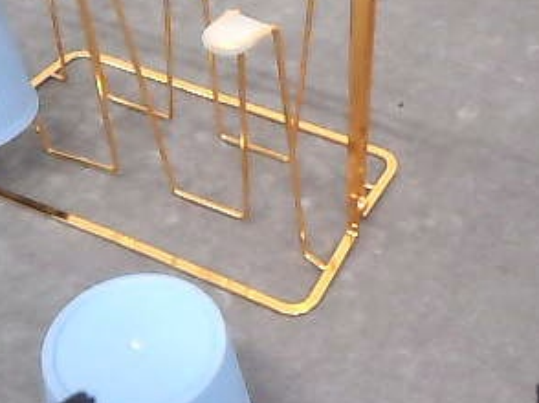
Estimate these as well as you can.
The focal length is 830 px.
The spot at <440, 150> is 0.0 centimeters above the work surface.
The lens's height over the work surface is 32.3 centimeters.
